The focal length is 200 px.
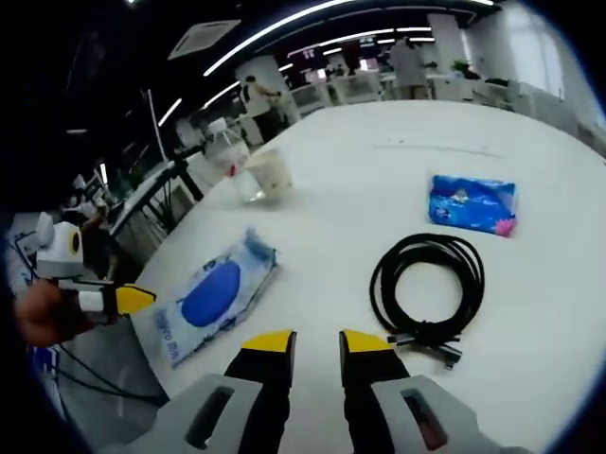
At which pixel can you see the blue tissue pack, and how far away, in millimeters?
(474, 204), 190 millimeters

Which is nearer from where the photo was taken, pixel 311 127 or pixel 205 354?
pixel 205 354

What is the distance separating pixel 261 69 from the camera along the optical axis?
3.134 m

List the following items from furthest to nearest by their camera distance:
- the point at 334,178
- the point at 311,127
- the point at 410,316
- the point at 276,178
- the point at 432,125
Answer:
the point at 311,127 > the point at 432,125 > the point at 334,178 > the point at 276,178 > the point at 410,316

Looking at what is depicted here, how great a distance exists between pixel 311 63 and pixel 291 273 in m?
3.632

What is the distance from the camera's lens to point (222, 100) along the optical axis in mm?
3591

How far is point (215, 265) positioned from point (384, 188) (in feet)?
0.917

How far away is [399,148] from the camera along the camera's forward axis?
36.2 centimetres

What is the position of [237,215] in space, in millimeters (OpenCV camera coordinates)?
(-145, -41, 371)

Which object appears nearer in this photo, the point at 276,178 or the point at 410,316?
the point at 410,316

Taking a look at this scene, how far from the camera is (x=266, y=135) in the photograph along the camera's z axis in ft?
10.301

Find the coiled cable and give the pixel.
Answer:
[431,283]

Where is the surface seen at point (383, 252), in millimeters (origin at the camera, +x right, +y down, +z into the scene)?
(78, 17, 207)

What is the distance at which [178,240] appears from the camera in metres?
0.403

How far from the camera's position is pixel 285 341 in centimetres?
8.5

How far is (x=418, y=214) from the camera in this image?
22.6 centimetres

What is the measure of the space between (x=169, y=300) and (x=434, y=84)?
3284 mm

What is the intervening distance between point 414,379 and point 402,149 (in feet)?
1.334

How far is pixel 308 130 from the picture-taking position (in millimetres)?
658
